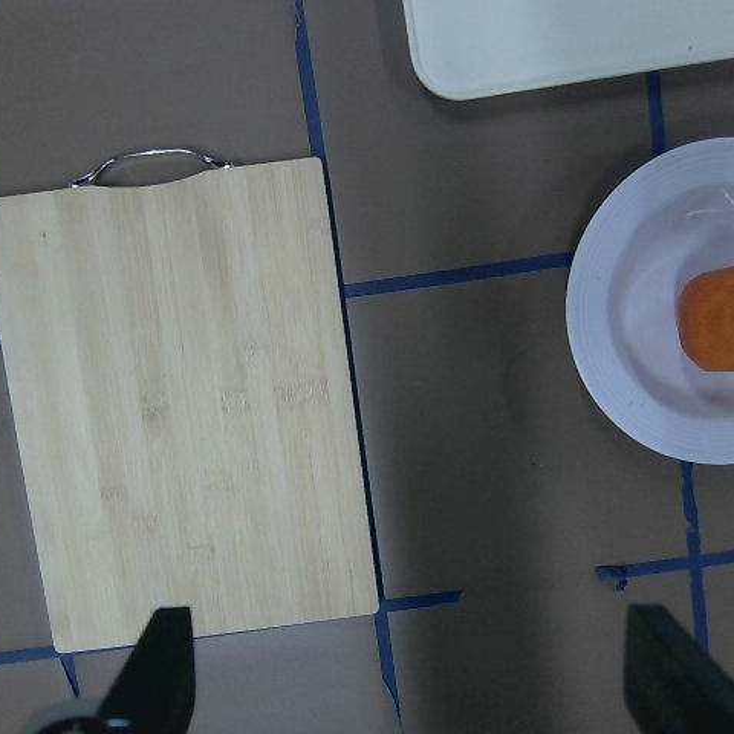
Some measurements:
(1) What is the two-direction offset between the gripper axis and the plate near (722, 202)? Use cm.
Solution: Right by 24.4 cm, up by 13.5 cm
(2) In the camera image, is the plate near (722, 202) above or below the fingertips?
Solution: Above
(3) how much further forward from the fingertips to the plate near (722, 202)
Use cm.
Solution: 34.9 cm
